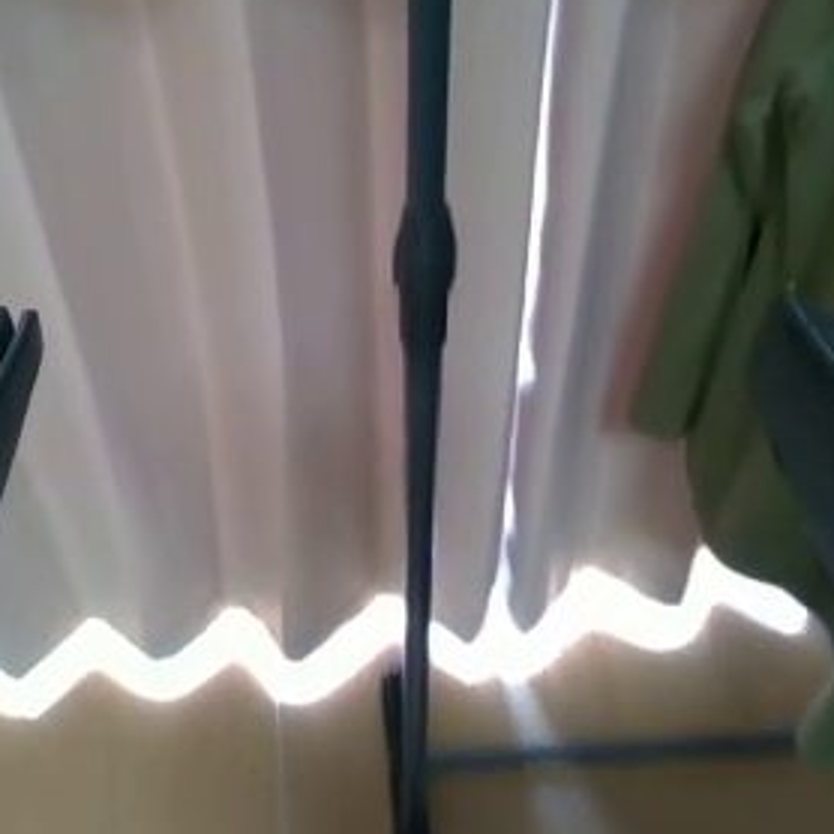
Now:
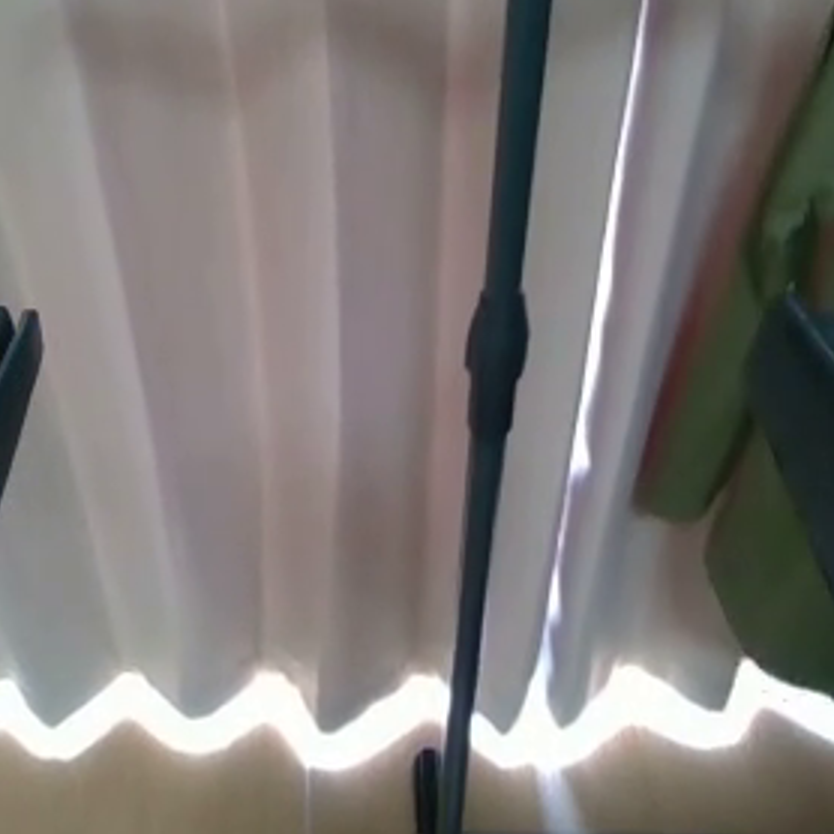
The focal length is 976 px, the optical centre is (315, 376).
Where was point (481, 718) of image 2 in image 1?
[442, 631]
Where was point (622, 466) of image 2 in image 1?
[571, 376]
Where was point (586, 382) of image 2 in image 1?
[527, 291]
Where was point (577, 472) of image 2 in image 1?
[524, 384]
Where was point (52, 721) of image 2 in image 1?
[16, 673]
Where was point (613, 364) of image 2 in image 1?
[553, 274]
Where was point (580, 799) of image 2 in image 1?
[546, 707]
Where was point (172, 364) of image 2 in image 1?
[103, 303]
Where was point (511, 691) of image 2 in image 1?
[472, 603]
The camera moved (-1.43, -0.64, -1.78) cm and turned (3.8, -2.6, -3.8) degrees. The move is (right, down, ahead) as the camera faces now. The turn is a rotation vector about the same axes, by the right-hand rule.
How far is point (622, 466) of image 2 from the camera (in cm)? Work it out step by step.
Same point in image 1: (571, 376)
Lens distortion: small
Corrected for the turn = (571, 376) rotated by (-3.8, 2.6, 3.8) degrees = (617, 460)
Disparity in y = 460 − 466 = -6 px, too small to triangulate
Depth ≈ 90.4 cm
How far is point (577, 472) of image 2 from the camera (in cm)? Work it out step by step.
Same point in image 1: (524, 384)
Lens distortion: small
Corrected for the turn = (524, 384) rotated by (-3.8, 2.6, 3.8) degrees = (568, 465)
Disparity in x = 568 − 577 = -9 px, too small to triangulate
Depth ≈ 92.1 cm
